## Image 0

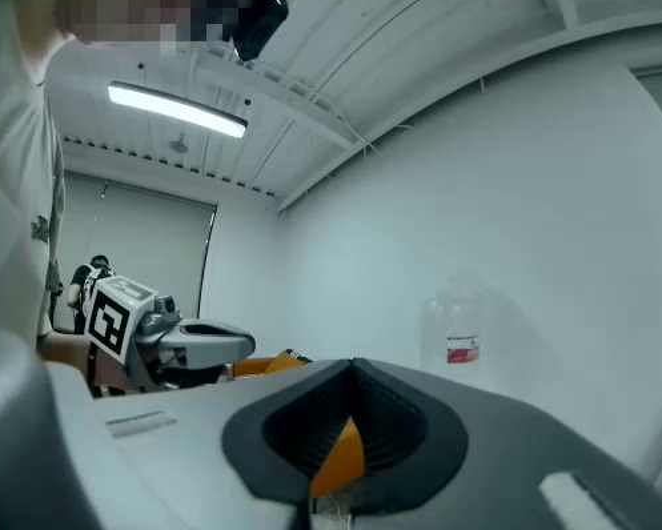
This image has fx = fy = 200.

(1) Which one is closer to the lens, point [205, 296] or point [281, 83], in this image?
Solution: point [281, 83]
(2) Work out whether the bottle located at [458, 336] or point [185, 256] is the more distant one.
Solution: point [185, 256]
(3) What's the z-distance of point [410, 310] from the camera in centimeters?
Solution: 121 cm
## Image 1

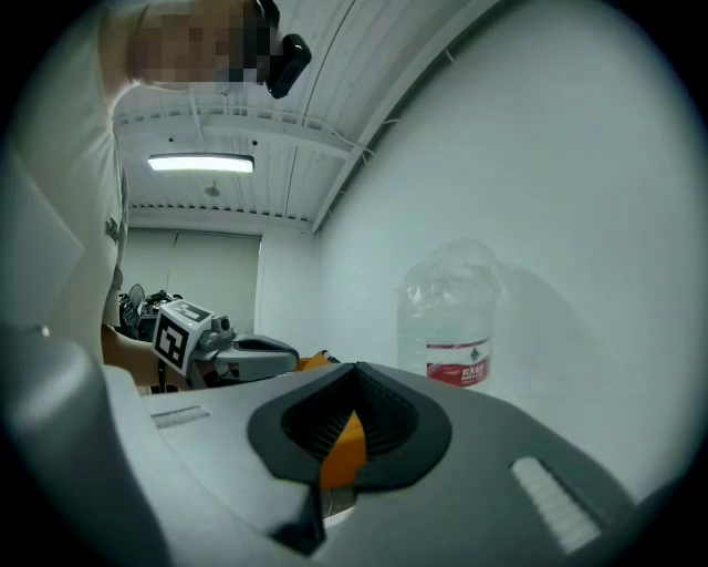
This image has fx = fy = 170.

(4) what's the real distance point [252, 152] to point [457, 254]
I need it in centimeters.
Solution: 224 cm
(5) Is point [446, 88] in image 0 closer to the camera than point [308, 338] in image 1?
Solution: yes
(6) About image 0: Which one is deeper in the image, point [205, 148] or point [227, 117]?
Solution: point [205, 148]
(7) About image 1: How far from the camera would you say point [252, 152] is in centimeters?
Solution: 143 cm
